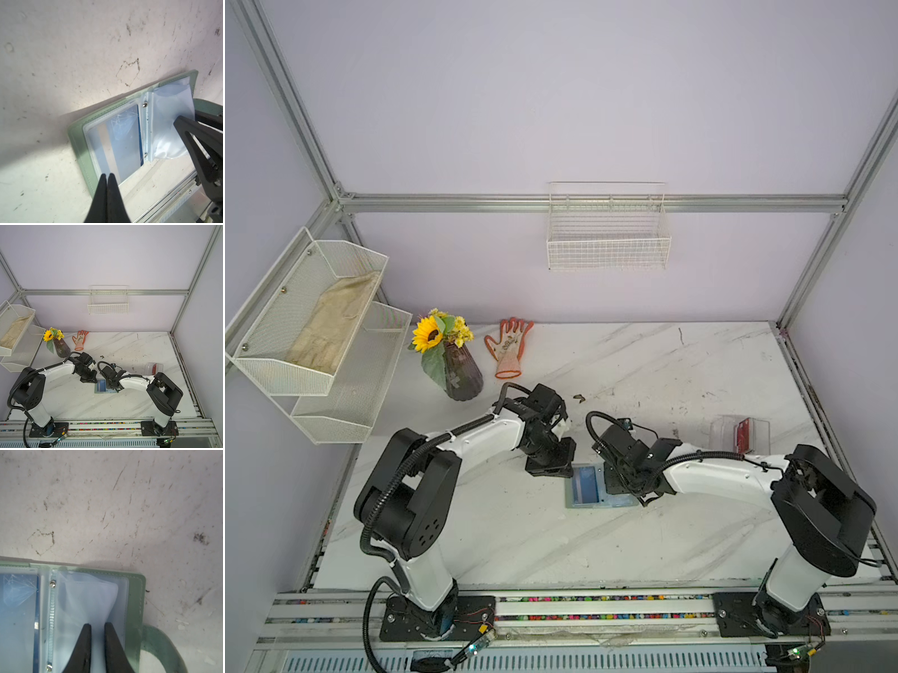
Measured left/right from the fingertips, the blue credit card at (12, 613) sits 78 mm to the left.
The remaining forward travel before the fingers are even with the blue credit card at (12, 613) is 20 mm.
